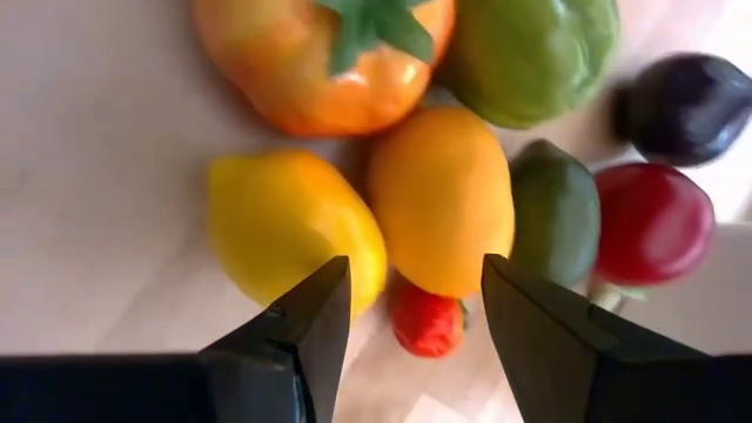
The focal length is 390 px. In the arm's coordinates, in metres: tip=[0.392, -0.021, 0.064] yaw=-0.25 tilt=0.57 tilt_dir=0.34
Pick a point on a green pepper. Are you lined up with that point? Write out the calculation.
Green pepper: at (535, 53)
Going straight down, the gripper lands at: (374, 264)
Offset right in the image: about 0.046 m
Offset up in the image: about 0.070 m
Image right, in the arm's axes = (cos(yaw), sin(yaw)) = (cos(-0.25), sin(-0.25)) = (0.969, -0.247)
Image up, in the arm's axes = (-sin(yaw), cos(yaw)) = (0.247, 0.969)
Move = offset right * image right + offset up * image up = 0.046 * (0.969, -0.247) + 0.070 * (0.247, 0.969) = (0.062, 0.056) m
Goal = tip + move = (0.392, -0.021) + (0.062, 0.056) = (0.454, 0.035) m
Length of the move = sqrt(0.062^2 + 0.056^2) = 0.084 m
Lined up (within 0.02 m)? 0.084 >= 0.02, so no
